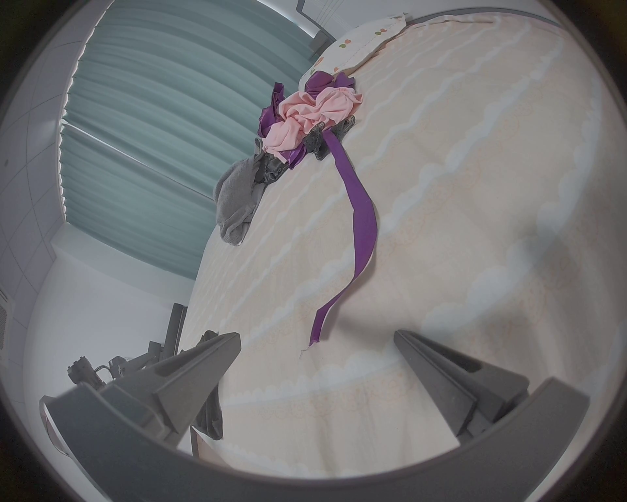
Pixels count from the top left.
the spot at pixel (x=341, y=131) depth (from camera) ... 22 centimeters.
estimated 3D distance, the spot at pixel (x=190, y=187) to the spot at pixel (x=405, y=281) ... 198 centimeters.
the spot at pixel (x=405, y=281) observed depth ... 9 centimeters.
